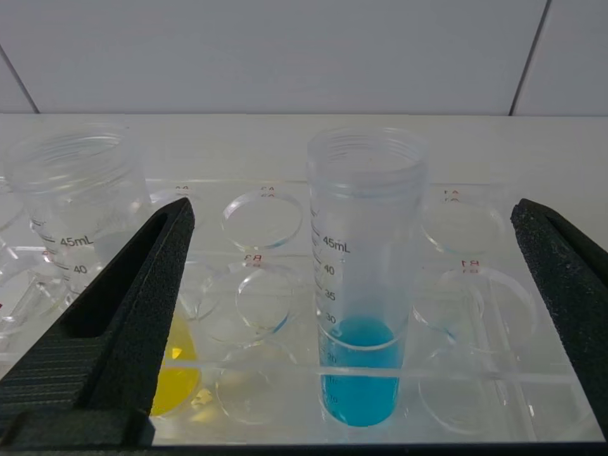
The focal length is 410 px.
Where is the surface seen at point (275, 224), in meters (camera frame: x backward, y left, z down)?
(-0.255, 0.017, -0.002)

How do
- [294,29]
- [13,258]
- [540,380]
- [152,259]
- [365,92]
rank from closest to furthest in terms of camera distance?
[152,259] < [540,380] < [13,258] < [294,29] < [365,92]

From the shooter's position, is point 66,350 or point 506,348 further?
point 506,348

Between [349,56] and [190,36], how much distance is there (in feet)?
0.39

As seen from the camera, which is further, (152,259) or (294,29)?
(294,29)

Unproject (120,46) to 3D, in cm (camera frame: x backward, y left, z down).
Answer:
(-31.5, 13.9, -13.8)

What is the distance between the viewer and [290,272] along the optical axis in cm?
23.0

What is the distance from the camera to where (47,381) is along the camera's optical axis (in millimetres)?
66

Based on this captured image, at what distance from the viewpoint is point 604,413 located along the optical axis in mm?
76

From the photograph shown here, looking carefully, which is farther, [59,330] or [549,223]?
[549,223]

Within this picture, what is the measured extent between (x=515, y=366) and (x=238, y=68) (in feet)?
0.90

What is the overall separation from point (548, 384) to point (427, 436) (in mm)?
62

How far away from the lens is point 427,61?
11.80 inches

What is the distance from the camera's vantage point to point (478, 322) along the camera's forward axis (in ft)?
0.66

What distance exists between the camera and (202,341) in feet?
0.67

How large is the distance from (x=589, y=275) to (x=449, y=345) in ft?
0.40

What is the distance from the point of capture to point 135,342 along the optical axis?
8.2cm

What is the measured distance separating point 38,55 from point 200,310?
260 mm

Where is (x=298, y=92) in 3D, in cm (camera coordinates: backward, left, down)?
(-32.8, 0.4, -10.9)

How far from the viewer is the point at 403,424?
0.564ft

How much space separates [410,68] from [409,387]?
231 mm

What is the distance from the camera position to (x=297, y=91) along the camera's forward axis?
1.076 ft

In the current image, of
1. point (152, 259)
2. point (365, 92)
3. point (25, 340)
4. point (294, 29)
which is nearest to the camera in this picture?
point (152, 259)
